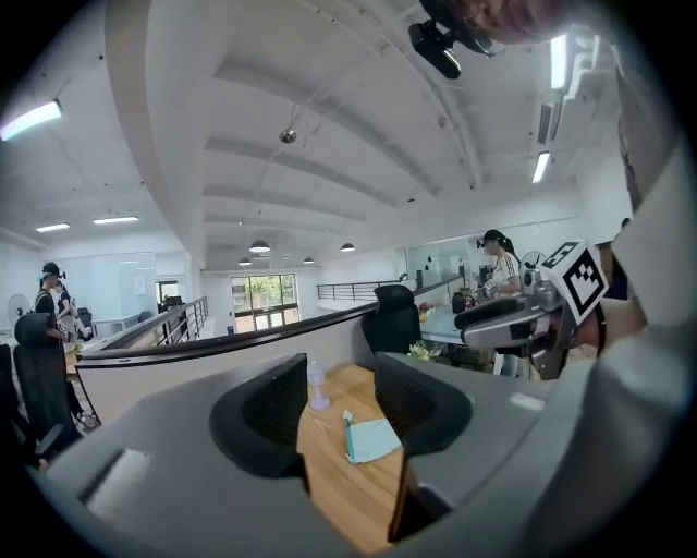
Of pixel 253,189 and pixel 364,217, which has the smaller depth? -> pixel 253,189
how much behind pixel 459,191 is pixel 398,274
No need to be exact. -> 1.6 m
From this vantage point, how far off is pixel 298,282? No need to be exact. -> 6.4 m
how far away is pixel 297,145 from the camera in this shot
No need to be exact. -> 2.6 m
